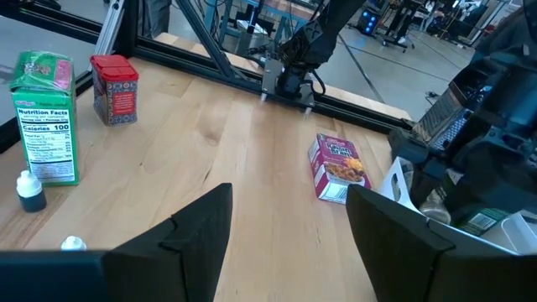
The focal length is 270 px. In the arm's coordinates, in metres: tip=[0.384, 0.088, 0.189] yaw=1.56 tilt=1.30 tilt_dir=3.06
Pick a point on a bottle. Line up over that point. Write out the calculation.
Bottle: at (30, 192)
Where the gripper would land: below the picture
Gap right in the picture ~ -0.199 m
Gap up in the picture ~ 0.106 m
Picture right, in the arm's axes = (cos(yaw), sin(yaw)) = (cos(1.56), sin(1.56)) = (0.011, 1.000)
Picture up, in the arm's axes = (-sin(yaw), cos(yaw)) = (-1.000, 0.011)
Move = gap right * picture right + gap up * picture up = -0.199 * (0.011, 1.000) + 0.106 * (-1.000, 0.011) = (-0.108, -0.198) m
Goal = tip + move = (0.384, 0.088) + (-0.108, -0.198) = (0.276, -0.110) m
Distance to move = sqrt((-0.108)**2 + (-0.198)**2) = 0.226 m
Lined up already (within 0.02 m)? 0.226 >= 0.02, so no
